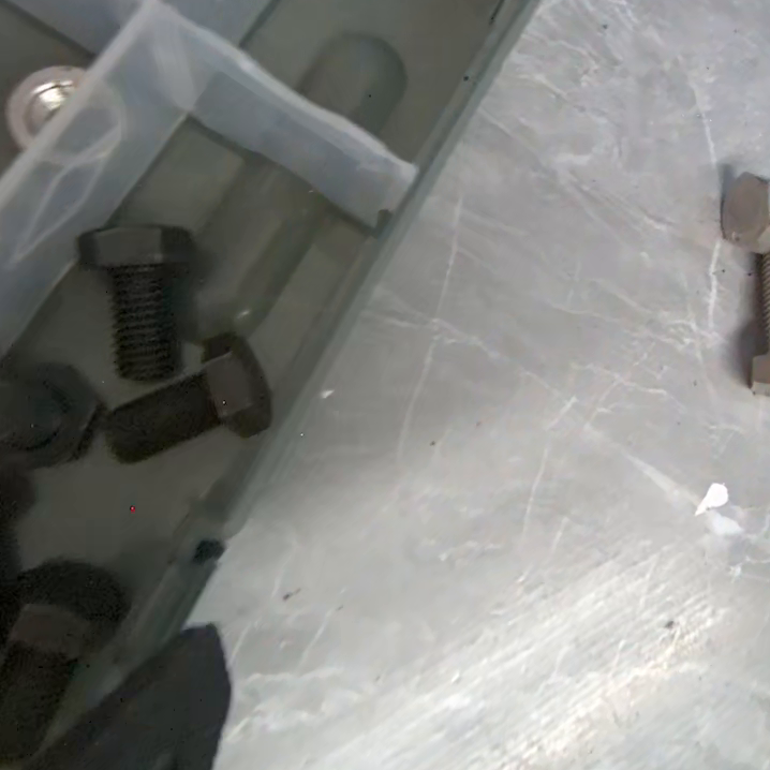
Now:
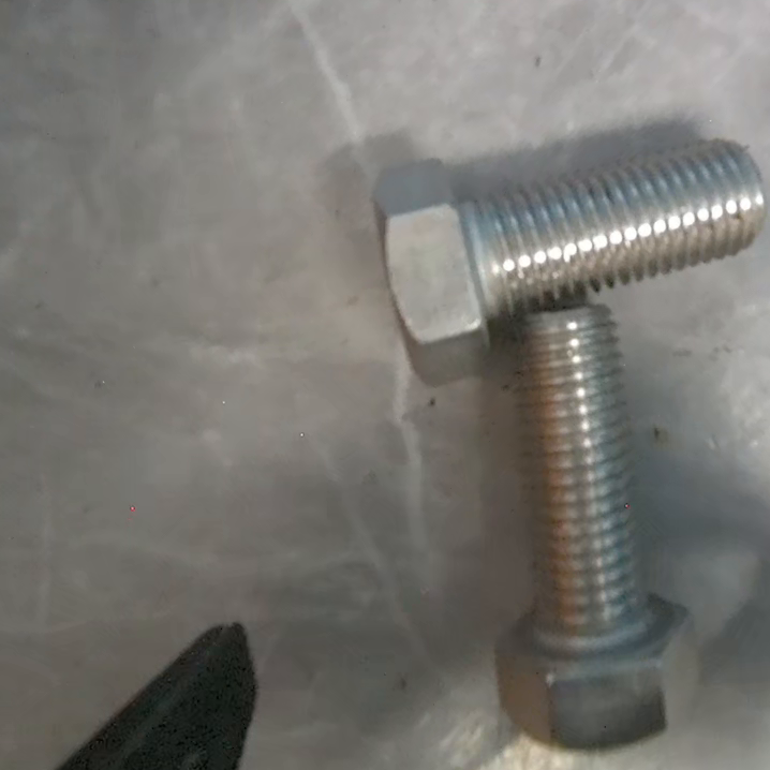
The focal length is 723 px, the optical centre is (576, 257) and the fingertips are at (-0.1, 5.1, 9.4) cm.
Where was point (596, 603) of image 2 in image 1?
out of view
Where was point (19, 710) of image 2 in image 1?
[551, 342]
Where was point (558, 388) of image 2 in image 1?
out of view
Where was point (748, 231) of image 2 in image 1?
out of view
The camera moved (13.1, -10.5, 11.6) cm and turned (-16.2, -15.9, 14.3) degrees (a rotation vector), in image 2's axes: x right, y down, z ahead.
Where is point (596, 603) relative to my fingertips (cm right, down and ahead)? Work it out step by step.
In image 1: out of view, so can't triangulate
Depth by eye ~ 9.2 cm
Right of the camera ~ 0.3 cm
Down from the camera ~ 4.1 cm
Offset = (right, down, depth) - fingertips = (0.3, 4.1, 9.2) - (-0.1, 5.1, 9.4) = (0.4, -1.0, -0.2) cm
Between the fingers? yes
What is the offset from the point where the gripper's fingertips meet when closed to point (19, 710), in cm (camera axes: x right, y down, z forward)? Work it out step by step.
In image 1: (551, 342)
Lens distortion: small
With the camera's turn undone = (551, 342) rotated by (16.2, 15.9, -14.3) degrees = (752, 114)
Shift in x = 752 - 19 = 733 px
Pixels from centre = 752 - 576 = 176 px
Depth = (focal length * move right - pixels from centre * move ahead) / shift = (723 * 13.1 - 176 * 11.6) / 733 = (9471.3 - 2041.6) / 733 = 7429.7 / 733 = 10.1 cm
Right of the camera ~ -7.8 cm
Down from the camera ~ 6.0 cm
Offset = (right, down, depth) - fingertips = (-7.8, 6.0, 10.1) - (-0.1, 5.1, 9.4) = (-7.7, 0.9, 0.7) cm
Between the fingers? no
